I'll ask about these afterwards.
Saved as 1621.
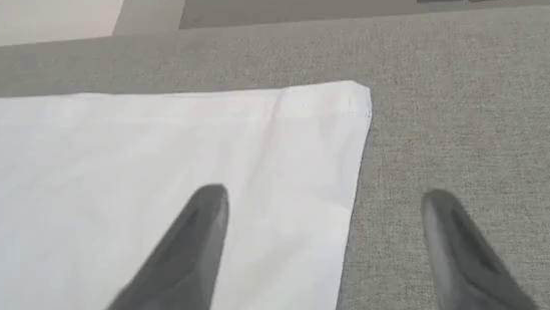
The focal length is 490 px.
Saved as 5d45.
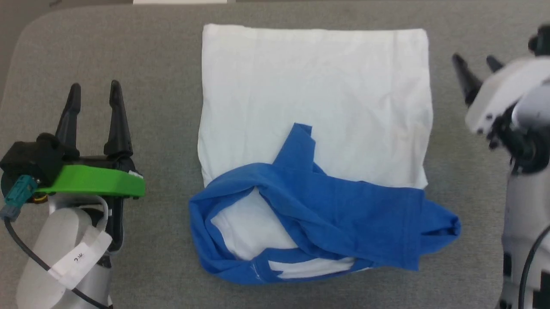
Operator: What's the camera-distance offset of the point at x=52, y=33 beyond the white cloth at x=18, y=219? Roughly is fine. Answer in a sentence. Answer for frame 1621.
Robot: The additional distance from the camera to the point at x=52, y=33, beyond the white cloth at x=18, y=219, is 43 centimeters.
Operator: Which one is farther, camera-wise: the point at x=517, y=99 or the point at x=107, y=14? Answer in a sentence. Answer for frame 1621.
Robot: Looking at the point at x=517, y=99 and the point at x=107, y=14, the one further back is the point at x=107, y=14.
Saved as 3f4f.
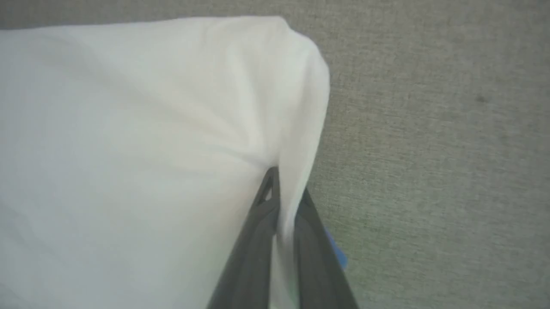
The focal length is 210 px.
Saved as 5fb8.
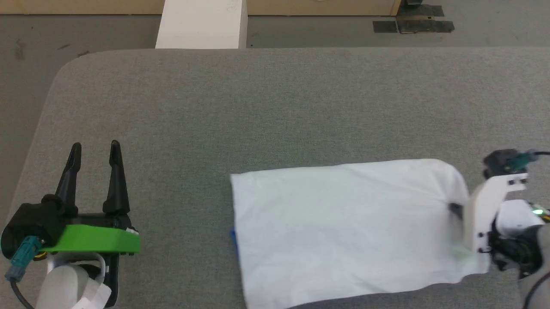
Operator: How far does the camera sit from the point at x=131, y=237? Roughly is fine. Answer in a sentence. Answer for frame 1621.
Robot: The image puts the point at x=131, y=237 at a depth of 24 centimeters.
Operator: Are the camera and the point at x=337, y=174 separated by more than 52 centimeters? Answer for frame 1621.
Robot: No.
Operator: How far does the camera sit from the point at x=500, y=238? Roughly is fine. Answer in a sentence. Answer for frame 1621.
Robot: The range from the camera to the point at x=500, y=238 is 21 centimeters.
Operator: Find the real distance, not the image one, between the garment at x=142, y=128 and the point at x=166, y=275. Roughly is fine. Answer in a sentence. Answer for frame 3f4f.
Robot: In the real scene, the garment at x=142, y=128 and the point at x=166, y=275 are separated by 9 centimeters, point to point.
